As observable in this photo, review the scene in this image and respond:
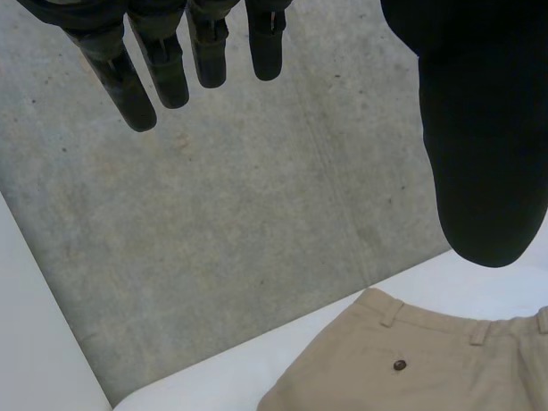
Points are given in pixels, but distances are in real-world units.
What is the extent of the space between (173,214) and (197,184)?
0.240ft

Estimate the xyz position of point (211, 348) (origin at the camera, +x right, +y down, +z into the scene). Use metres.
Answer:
(-0.124, 0.286, 0.699)

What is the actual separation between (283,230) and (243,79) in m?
0.298

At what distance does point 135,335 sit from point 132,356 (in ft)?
0.144

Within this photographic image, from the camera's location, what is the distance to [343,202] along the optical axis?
711mm

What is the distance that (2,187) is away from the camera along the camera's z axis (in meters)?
0.615

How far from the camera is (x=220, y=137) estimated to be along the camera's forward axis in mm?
661

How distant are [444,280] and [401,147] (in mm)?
273

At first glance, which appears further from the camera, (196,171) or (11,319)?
(196,171)

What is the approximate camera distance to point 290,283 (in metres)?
0.711

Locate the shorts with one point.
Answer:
[419, 366]

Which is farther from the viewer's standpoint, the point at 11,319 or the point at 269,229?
the point at 269,229

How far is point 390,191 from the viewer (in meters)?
0.724

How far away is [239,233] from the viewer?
26.99 inches

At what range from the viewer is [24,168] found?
617 millimetres

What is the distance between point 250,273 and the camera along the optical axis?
69.7 cm

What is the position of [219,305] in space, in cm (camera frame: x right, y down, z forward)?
(-10.9, 19.7, 69.3)
